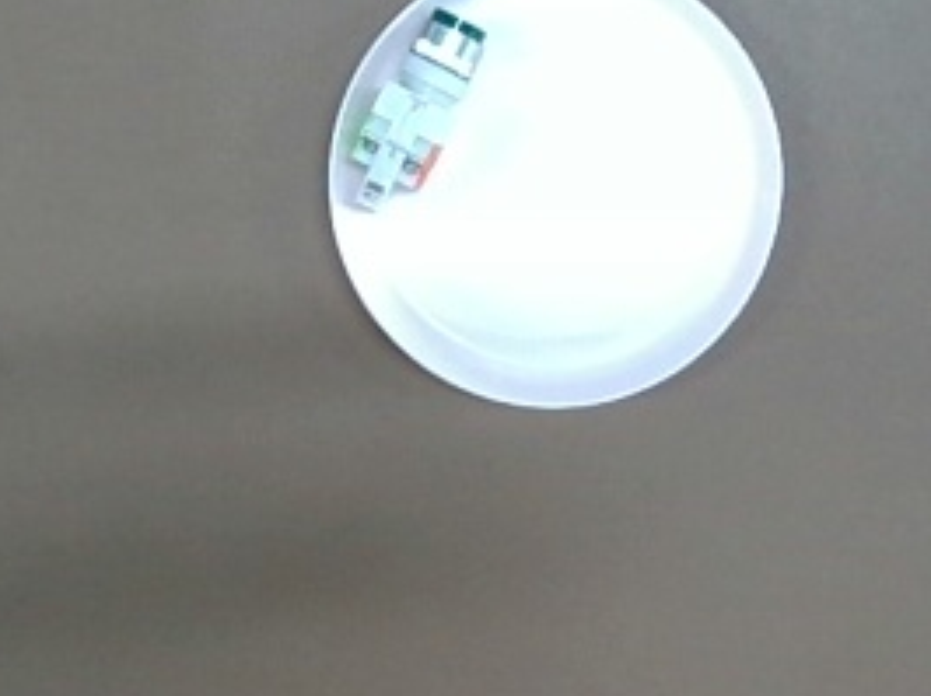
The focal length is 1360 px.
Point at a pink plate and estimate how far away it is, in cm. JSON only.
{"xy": [593, 250], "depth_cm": 57.0}
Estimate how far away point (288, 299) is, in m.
0.580
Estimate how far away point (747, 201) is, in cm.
56.1
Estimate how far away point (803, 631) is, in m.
0.598
